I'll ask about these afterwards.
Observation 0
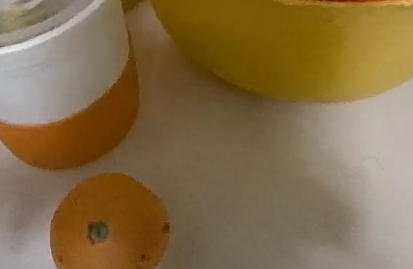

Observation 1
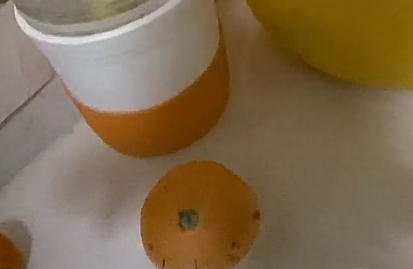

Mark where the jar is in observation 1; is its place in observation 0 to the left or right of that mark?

left

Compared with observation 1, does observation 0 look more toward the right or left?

right

